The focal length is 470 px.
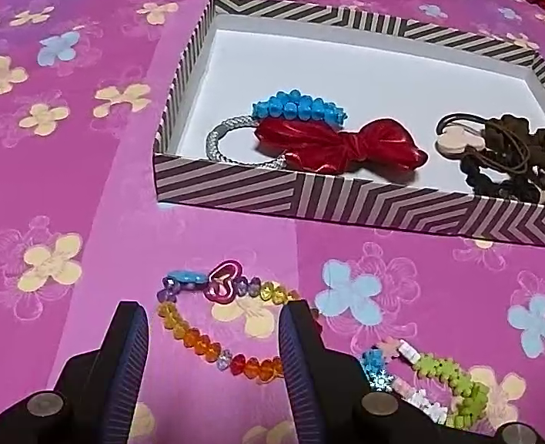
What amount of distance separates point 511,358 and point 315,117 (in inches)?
7.54

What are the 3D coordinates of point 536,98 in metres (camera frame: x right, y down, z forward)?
(0.265, -0.116, 0.405)

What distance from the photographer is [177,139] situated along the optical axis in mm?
300

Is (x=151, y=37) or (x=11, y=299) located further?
(x=151, y=37)

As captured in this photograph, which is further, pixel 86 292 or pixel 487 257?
pixel 487 257

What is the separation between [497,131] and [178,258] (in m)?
0.25

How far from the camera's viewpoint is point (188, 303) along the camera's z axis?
0.23m

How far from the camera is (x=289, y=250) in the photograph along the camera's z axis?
0.26 meters

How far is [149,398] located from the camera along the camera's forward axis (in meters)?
0.20

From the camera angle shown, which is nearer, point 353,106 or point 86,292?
point 86,292

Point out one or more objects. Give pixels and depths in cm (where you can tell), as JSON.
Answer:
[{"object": "rainbow bead bracelet", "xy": [215, 324]}, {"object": "striped box", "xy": [369, 208], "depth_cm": 26.3}, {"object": "blue bead bracelet", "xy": [298, 109]}, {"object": "red bow", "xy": [342, 144], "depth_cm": 29.1}, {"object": "pastel flower bracelet", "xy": [435, 381]}]

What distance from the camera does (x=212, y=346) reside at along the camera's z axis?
0.21m

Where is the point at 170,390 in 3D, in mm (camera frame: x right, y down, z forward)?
(-44, 76, 200)

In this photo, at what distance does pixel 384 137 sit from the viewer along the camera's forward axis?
311mm

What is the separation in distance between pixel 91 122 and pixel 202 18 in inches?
4.99

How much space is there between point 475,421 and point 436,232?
0.12 metres

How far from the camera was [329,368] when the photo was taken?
0.10 m

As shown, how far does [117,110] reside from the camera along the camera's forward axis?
12.83 inches
